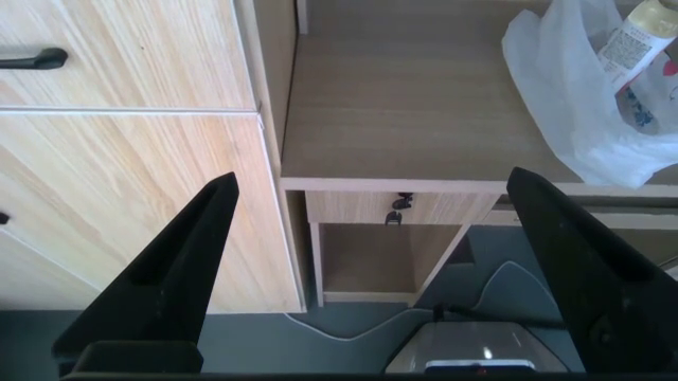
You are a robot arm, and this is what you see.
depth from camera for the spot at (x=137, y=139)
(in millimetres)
Approx. 403 millimetres.
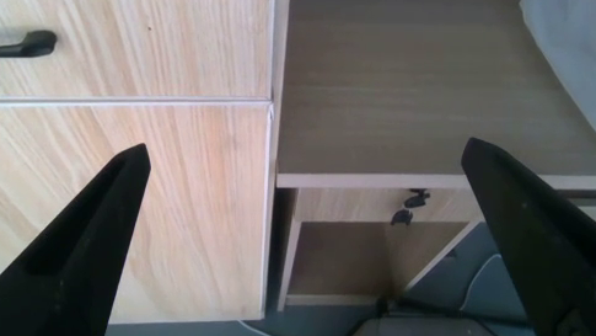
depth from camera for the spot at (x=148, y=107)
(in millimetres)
Approx. 350 millimetres.
